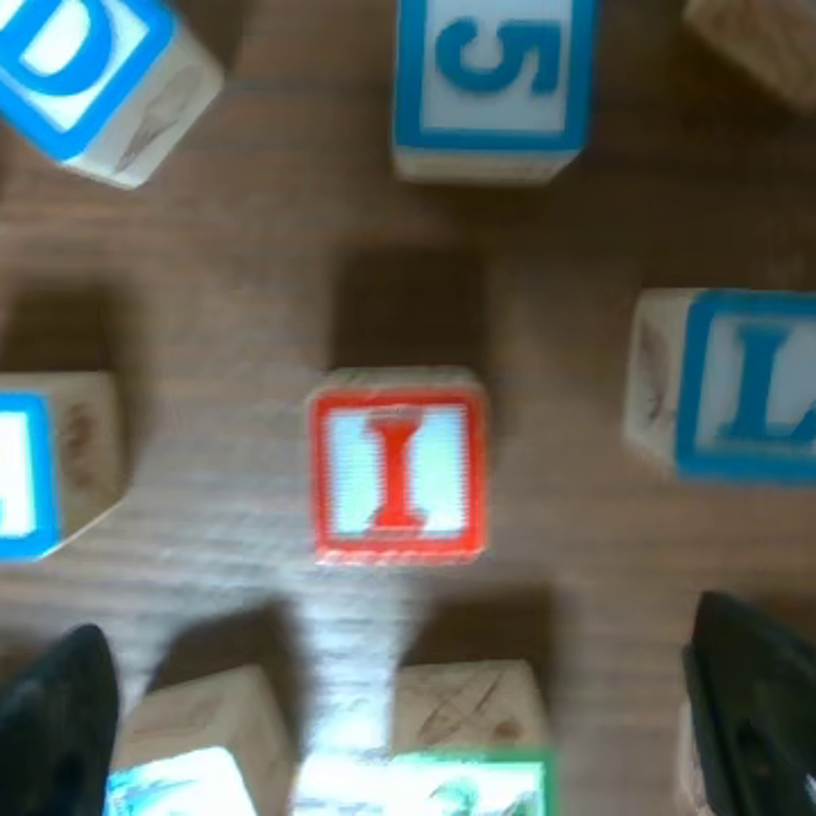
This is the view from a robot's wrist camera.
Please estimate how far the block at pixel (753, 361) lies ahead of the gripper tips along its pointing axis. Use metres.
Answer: 0.039 m
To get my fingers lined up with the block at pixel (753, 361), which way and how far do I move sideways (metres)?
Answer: right by 0.060 m
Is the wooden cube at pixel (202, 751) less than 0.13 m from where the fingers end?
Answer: yes
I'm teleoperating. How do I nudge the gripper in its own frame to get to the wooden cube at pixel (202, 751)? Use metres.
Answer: left by 0.033 m, then down by 0.043 m, then forward by 0.024 m
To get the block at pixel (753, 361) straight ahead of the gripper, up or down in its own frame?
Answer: up
